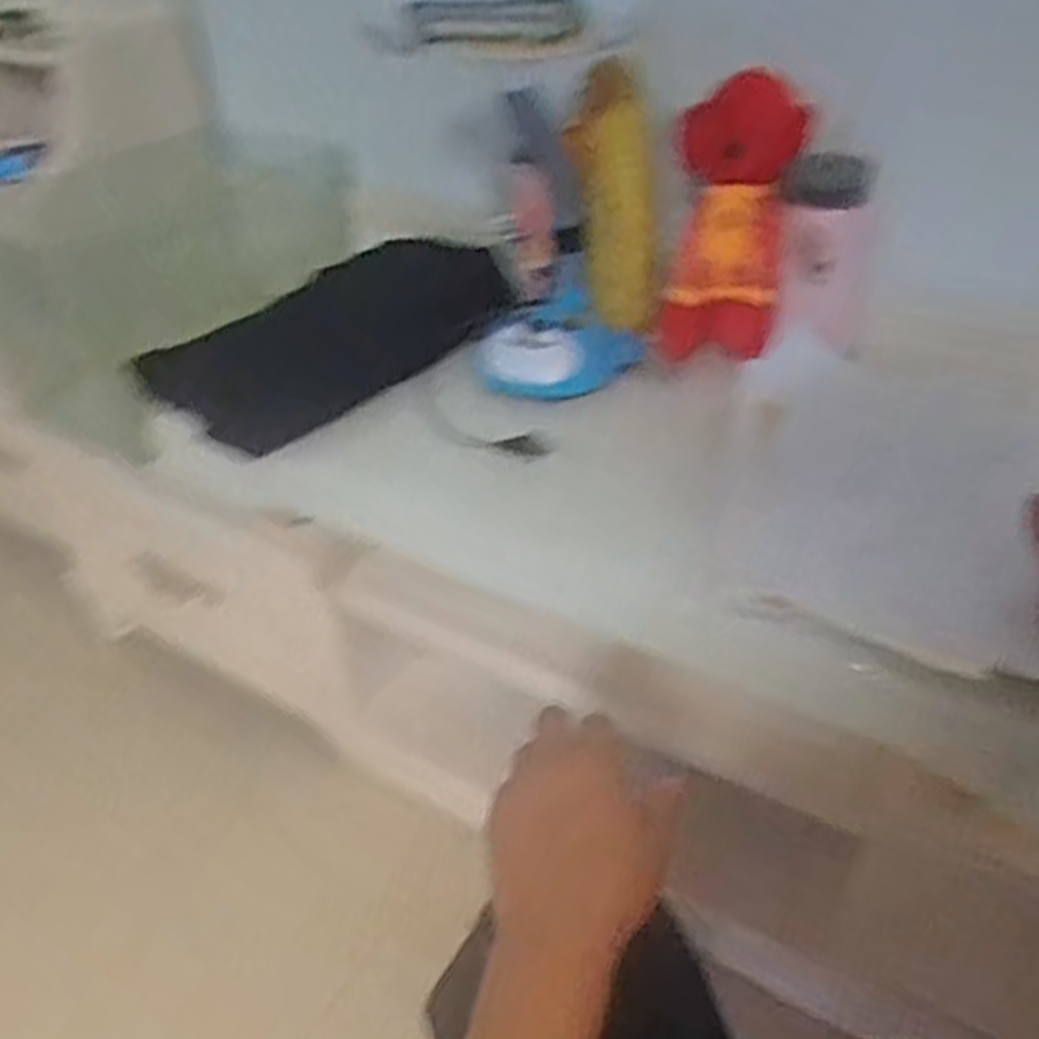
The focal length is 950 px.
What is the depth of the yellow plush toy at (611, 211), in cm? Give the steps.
Edges: (604, 59), (630, 331)
Actual size ≈ 25.9 cm
Apparent size = √((630 − 604)² + (331 − 59)²) = 273 px
Distance from the camera = focal length × actual size / apparent size = 950 × 25.9 / 273 = 90.1 cm
